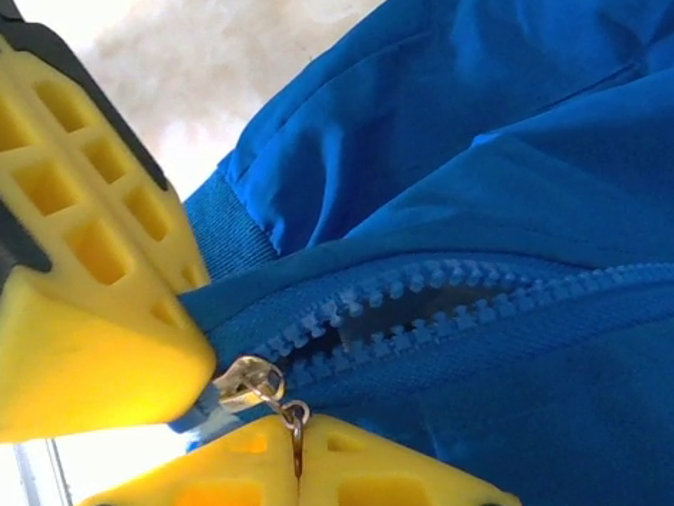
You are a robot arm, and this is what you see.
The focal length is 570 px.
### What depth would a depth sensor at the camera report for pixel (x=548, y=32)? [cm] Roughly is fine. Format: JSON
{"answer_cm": 22}

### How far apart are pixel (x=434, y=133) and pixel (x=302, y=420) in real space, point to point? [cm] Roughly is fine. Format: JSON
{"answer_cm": 16}

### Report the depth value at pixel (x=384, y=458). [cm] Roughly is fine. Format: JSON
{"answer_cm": 8}

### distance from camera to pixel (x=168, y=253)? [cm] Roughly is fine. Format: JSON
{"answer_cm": 10}

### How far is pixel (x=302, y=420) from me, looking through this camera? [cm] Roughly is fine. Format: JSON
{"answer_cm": 9}

